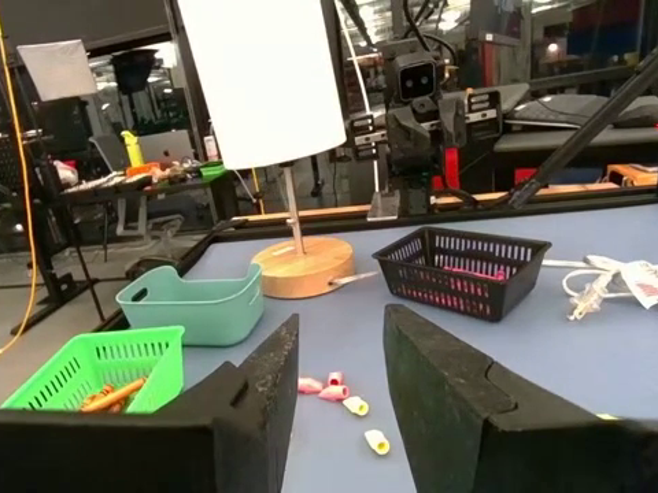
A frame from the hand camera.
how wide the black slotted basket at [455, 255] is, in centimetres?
15.7 cm.

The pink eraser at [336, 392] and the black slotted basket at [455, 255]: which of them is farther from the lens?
The black slotted basket.

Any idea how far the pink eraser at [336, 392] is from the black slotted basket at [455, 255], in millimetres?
256 mm.

